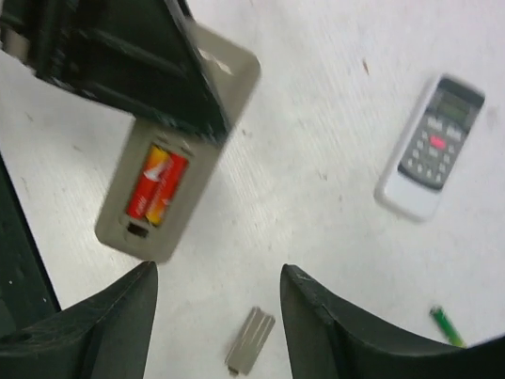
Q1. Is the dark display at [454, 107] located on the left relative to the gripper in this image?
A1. No

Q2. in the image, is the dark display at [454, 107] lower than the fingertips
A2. No.

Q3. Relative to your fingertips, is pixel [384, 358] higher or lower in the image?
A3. In the image, pixel [384, 358] appears lower than the fingertips.

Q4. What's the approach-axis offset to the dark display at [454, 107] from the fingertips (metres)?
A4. 0.21 metres along the approach axis.

